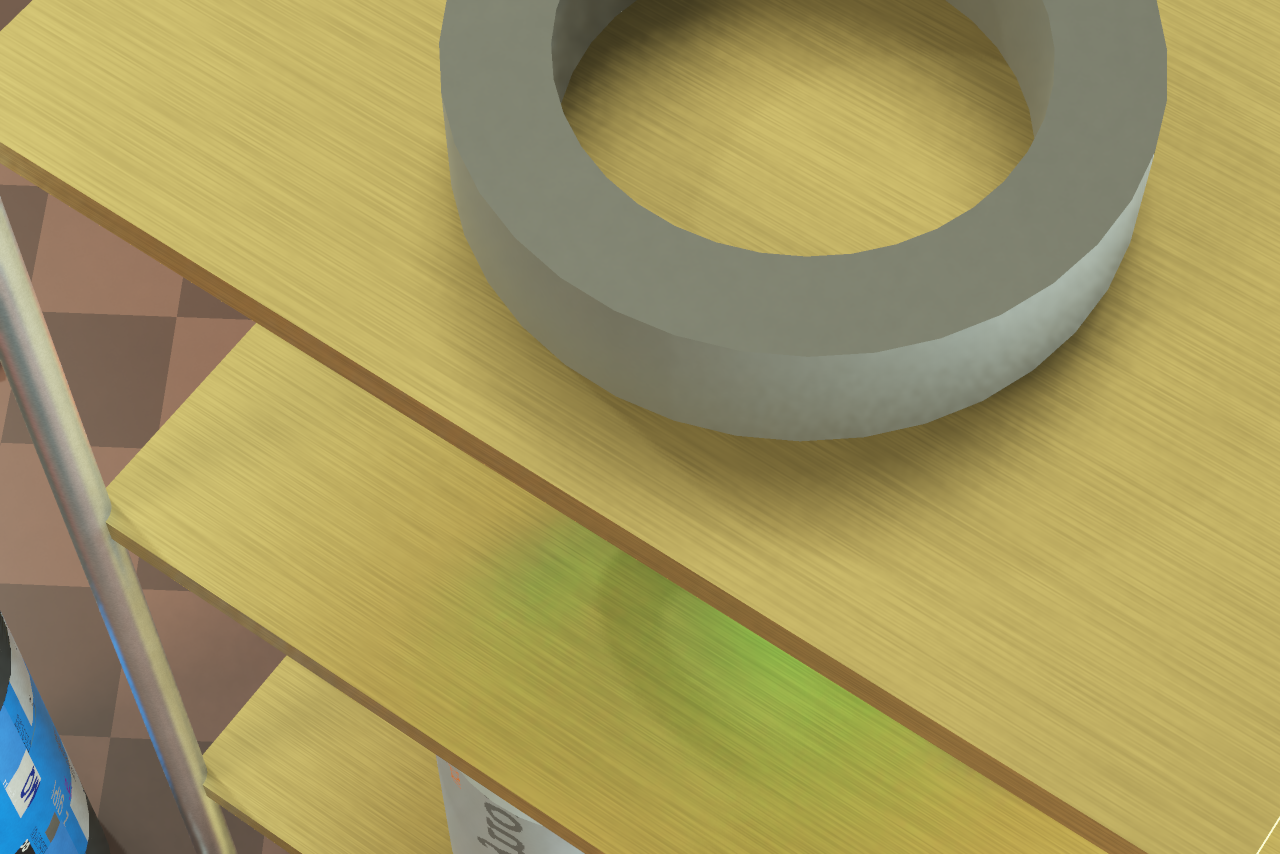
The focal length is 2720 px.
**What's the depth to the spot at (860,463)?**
About 40.2 cm from the camera.

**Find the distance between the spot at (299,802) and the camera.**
Maybe 67.2 cm.

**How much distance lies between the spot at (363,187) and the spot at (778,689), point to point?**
15.7 cm or so.

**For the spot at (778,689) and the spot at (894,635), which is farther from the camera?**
The farther one is the spot at (778,689).

